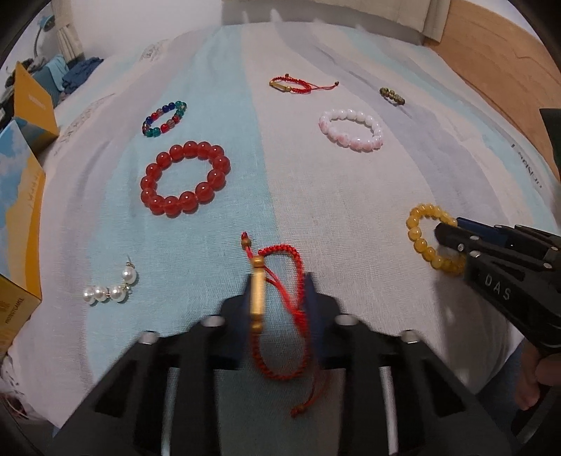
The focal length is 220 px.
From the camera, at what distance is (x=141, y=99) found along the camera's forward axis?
0.261 m

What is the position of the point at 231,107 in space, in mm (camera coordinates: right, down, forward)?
(-55, -142, 217)

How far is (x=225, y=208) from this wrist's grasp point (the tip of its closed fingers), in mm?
64

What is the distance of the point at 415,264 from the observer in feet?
0.421

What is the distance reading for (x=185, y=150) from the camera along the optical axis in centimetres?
16.6

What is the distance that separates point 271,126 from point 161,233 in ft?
0.464

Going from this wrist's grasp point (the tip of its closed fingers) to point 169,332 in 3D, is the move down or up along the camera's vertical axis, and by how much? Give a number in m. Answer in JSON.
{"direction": "down", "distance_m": 0.024}

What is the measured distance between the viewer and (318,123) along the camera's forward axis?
20.0 centimetres

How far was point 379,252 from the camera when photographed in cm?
13.2

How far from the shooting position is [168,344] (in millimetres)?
67

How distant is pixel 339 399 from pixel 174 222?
0.502ft

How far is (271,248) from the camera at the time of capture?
5.08 inches

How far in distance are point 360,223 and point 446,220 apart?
90 mm

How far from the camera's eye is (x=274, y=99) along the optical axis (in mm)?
230

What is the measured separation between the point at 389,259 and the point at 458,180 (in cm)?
15.8

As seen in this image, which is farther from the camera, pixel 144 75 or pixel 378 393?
pixel 144 75

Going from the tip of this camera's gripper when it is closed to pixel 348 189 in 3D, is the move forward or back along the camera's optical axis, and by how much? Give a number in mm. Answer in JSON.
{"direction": "forward", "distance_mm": 26}

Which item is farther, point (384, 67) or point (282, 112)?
point (384, 67)

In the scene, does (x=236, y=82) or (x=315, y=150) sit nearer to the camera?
(x=315, y=150)

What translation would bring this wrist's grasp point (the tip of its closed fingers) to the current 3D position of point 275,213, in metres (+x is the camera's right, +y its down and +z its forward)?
(-0.002, -0.046, 0.013)

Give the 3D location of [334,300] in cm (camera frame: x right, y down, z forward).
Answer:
(2.6, 3.2, 9.3)

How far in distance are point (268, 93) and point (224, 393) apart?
0.307m

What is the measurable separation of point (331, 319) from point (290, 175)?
112 mm

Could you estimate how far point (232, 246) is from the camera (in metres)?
0.131

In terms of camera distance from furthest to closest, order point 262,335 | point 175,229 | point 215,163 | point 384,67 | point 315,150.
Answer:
point 384,67 → point 315,150 → point 215,163 → point 175,229 → point 262,335

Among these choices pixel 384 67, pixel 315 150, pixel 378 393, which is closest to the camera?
pixel 378 393

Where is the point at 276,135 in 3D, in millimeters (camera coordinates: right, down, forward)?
(-2, -88, 186)
